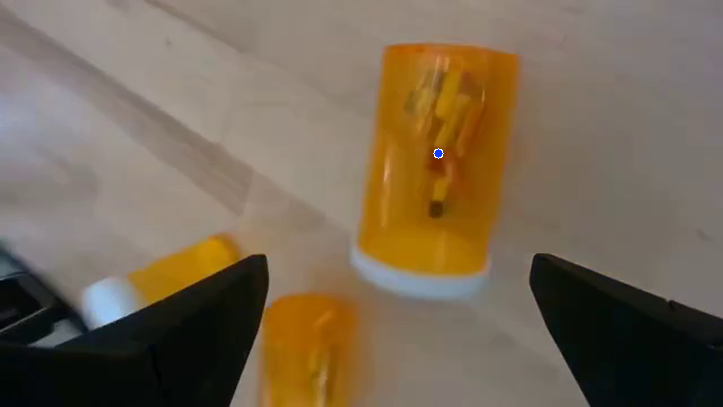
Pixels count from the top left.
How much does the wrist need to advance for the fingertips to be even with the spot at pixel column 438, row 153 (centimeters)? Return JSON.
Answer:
{"estimate_cm": 2}
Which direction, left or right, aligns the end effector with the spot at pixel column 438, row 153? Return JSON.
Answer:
{"estimate": "right"}
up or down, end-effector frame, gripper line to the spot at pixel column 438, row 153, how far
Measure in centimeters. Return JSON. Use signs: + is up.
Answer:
{"up_cm": 3}
